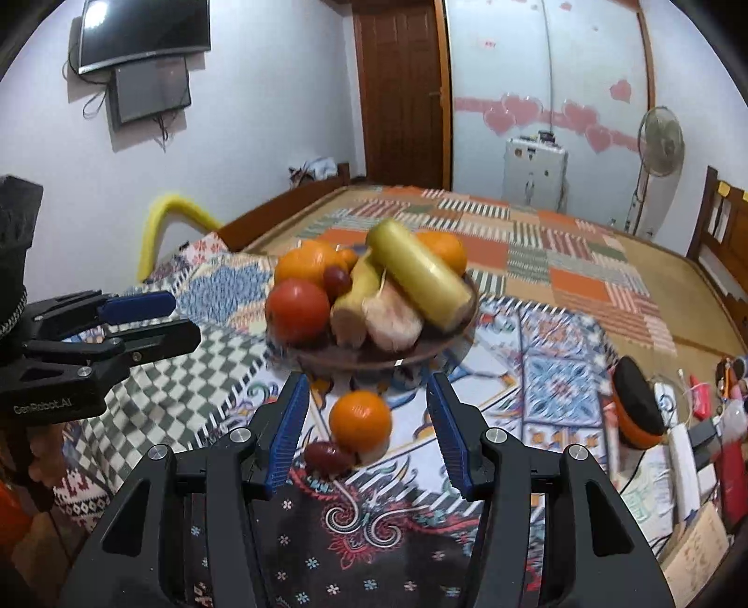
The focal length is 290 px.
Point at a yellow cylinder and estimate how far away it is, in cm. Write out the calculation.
Pixel: (419, 279)
Edge pixels: (401, 288), (437, 256)
Apparent size = √((437 − 401)² + (288 − 256)²) = 48 px
Real size ≈ 3.8 cm
Depth = focal length × real size / apparent size = 290 × 3.8 / 48 = 23.0 cm
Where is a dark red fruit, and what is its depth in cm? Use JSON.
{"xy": [325, 459], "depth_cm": 14.6}
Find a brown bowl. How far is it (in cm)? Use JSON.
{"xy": [356, 359], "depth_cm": 20.3}
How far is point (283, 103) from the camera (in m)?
1.555
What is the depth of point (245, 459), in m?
0.069
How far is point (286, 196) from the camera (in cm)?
99.4
